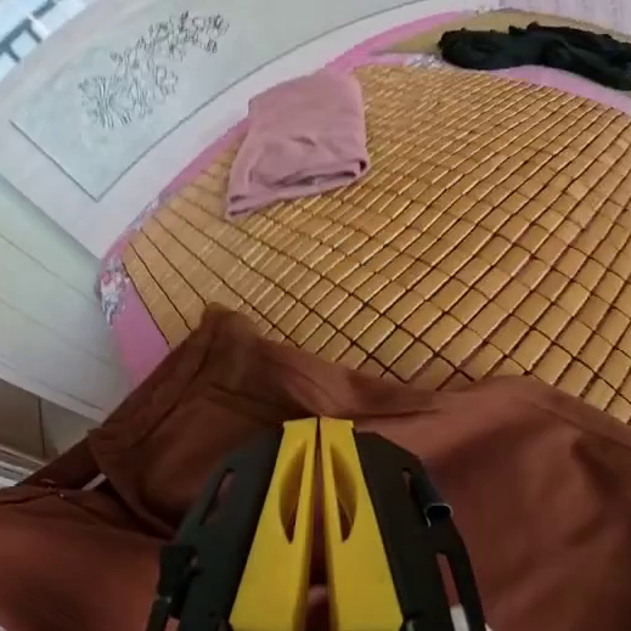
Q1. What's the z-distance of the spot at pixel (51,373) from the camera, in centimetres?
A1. 94.4 centimetres from the camera.

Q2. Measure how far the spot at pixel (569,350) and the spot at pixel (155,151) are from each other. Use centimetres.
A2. roughly 92.0 centimetres

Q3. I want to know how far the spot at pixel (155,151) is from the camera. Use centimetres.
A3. I'd say 77.9 centimetres.

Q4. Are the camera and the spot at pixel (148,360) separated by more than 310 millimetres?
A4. Yes.

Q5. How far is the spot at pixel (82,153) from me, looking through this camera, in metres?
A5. That's 0.678 metres.

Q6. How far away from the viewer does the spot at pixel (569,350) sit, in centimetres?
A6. Maybe 24.1 centimetres.

